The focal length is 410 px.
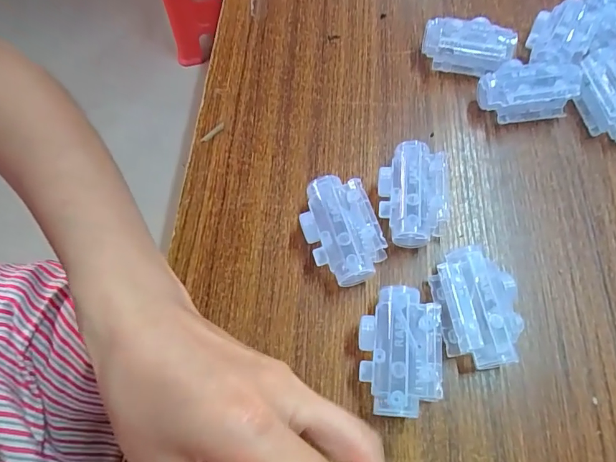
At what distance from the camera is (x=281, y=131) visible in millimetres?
312

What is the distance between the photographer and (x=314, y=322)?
0.257 m

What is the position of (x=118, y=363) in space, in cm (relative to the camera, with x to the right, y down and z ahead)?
(-7.8, 5.5, 17.8)

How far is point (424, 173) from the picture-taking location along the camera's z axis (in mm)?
262

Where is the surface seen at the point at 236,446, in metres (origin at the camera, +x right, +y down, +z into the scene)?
(-0.026, 0.078, 0.153)

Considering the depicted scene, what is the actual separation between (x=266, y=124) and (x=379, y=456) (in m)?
0.235

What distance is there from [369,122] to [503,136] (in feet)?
0.332

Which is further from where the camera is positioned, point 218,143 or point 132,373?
point 218,143

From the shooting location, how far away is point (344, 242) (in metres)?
0.246

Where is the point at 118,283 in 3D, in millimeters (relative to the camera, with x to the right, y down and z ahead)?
(-86, 24, 196)

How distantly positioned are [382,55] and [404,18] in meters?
0.041

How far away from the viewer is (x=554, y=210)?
0.892 ft

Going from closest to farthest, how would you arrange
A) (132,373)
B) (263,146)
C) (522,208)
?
(132,373) < (522,208) < (263,146)

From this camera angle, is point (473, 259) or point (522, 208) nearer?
point (473, 259)

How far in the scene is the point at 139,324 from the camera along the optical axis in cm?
18.6

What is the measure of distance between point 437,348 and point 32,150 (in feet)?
0.807

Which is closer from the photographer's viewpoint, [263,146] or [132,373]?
[132,373]

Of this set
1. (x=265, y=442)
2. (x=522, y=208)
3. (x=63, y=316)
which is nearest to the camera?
(x=265, y=442)

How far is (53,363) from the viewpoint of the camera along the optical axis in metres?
0.345

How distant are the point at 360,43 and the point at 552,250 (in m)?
0.220

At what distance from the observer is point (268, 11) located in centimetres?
36.2

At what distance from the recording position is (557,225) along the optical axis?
0.268 meters

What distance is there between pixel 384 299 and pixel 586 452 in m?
0.139
